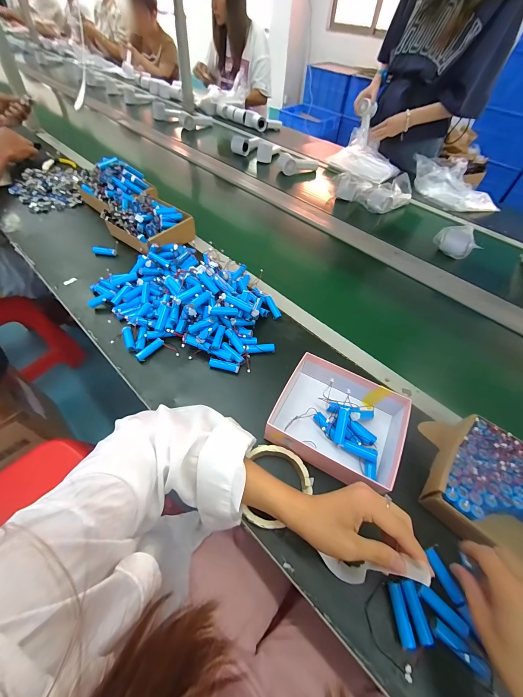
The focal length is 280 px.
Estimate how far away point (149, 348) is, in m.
0.47
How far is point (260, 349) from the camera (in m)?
0.48
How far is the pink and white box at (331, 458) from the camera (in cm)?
39.9
